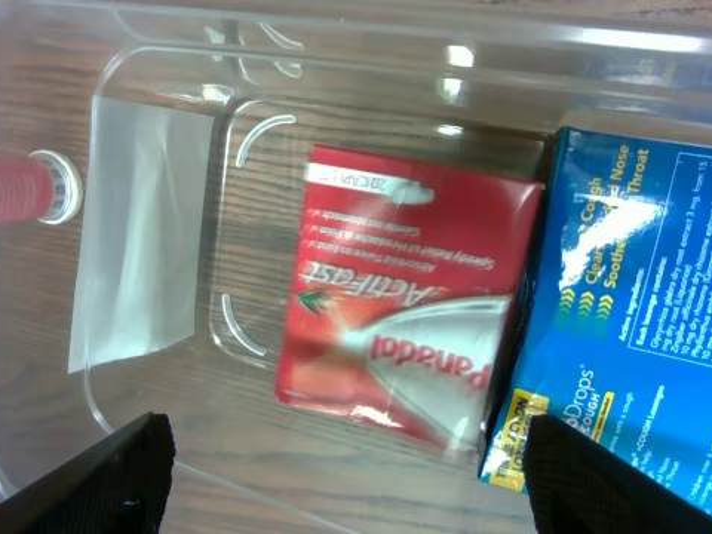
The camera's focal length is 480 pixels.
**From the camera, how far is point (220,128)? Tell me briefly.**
In camera coordinates, point (220,128) has a depth of 7.7 inches.

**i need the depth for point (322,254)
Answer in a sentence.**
The distance from the camera to point (322,254) comes out to 6.1 inches.

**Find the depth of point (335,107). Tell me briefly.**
Along the camera's viewing axis, point (335,107) is 7.2 inches out.

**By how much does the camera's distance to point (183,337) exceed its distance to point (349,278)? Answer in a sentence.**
Compared with point (349,278), point (183,337) is farther from the lens by 1.8 inches.

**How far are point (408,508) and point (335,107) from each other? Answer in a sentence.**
Measured point to point, point (408,508) and point (335,107) are 6.6 inches apart.

